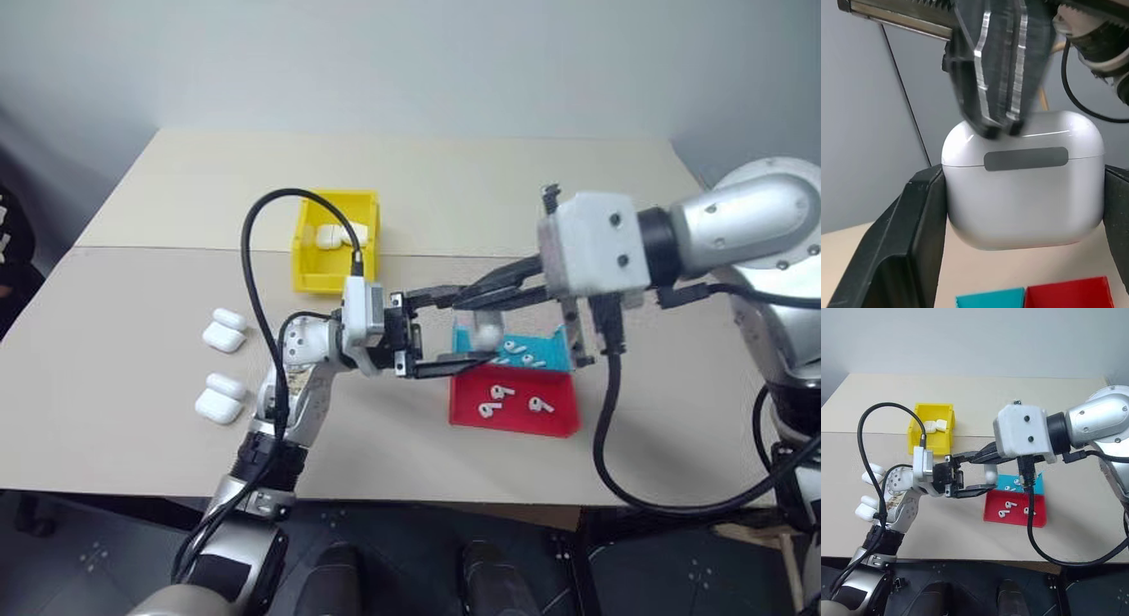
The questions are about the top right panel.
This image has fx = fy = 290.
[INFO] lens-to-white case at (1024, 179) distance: 86 millimetres
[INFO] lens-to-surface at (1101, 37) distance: 234 millimetres
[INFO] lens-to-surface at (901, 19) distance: 104 millimetres
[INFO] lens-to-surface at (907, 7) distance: 102 millimetres
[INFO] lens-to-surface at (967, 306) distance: 271 millimetres
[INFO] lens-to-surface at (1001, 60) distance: 74 millimetres
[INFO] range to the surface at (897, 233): 64 millimetres
